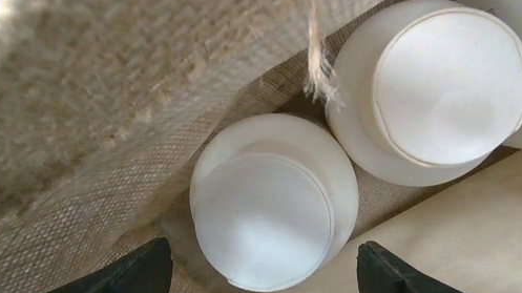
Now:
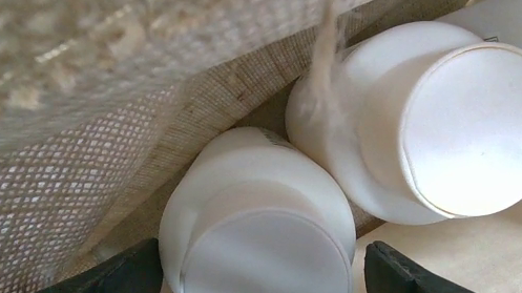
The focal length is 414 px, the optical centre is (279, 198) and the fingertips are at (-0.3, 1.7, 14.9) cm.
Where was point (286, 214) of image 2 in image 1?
[274, 158]
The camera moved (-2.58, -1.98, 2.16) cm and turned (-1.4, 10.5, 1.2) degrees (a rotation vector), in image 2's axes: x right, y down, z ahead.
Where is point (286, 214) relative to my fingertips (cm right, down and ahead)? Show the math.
Same point in image 1: (274, 158)
Lens distortion: small
With the camera's turn undone = (274, 158) rotated by (1.4, -10.5, -1.2) degrees = (196, 148)
Shift in x = 196 − 286 = -90 px
Pixels from centre = 196 − 279 = -83 px
Depth = (focal length × move right − pixels from centre × move ahead) / shift = (414 × (-2.58) − (-83) × 2.16) / (-90) = (-1068.12 − (-179.28)) / (-90) = -888.84 / (-90) = 9.9 cm
Right of the camera = (x − centre x) × depth / focal length = (286 − 279) × 9.9 / 414 = 0.2 cm
Down from the camera = (y − centre y) × depth / focal length = (214 − 198) × 9.9 / 414 = 0.4 cm
From the fingertips = (right, down, depth) − fingertips = (0.2, 0.4, 9.9) − (-0.3, 1.7, 14.9) = (0.5, -1.3, -5.0) cm
Between the fingers? no
